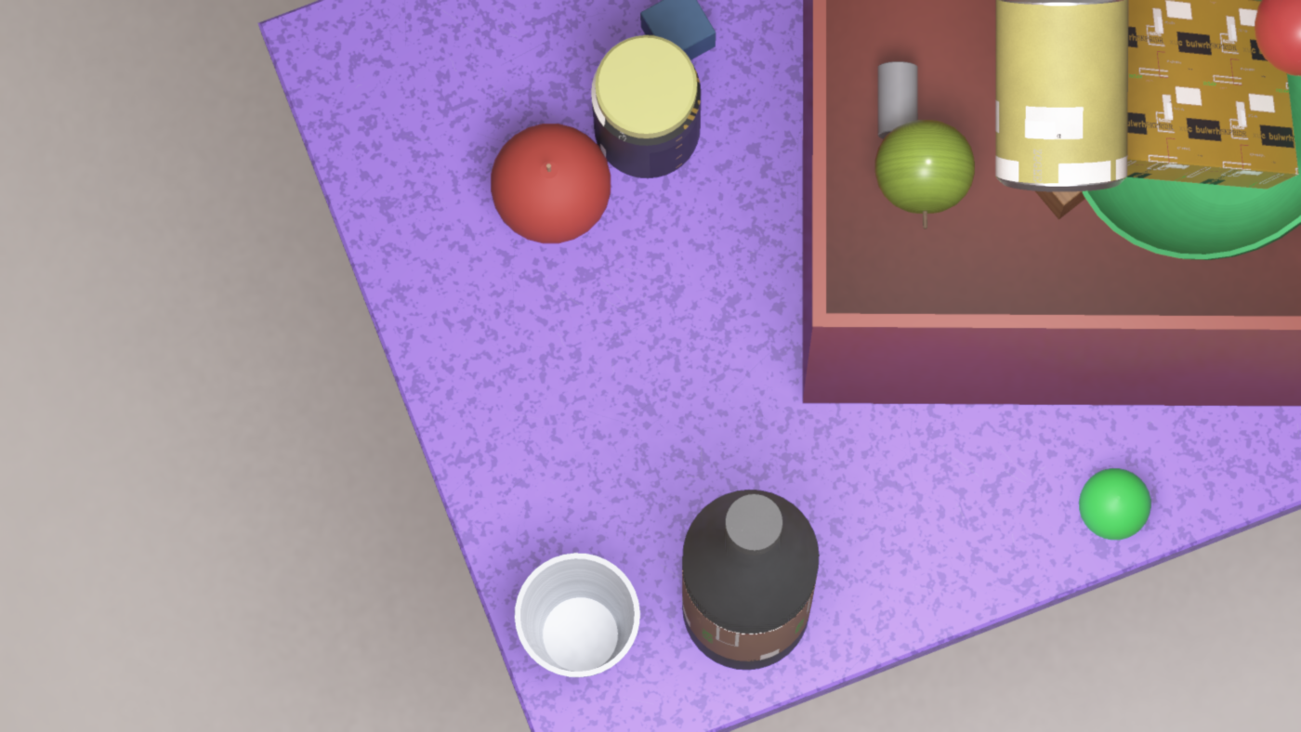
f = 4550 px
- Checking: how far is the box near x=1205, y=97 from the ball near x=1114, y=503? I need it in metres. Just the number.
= 0.24
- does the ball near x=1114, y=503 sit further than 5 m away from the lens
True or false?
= false
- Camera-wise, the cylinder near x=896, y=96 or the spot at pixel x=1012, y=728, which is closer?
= cylinder near x=896, y=96
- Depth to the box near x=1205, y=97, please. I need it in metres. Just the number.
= 2.63
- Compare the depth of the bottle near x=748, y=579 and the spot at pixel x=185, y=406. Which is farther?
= spot at pixel x=185, y=406
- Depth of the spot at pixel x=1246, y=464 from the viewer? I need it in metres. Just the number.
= 2.72
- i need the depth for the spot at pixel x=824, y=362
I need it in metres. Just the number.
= 2.61
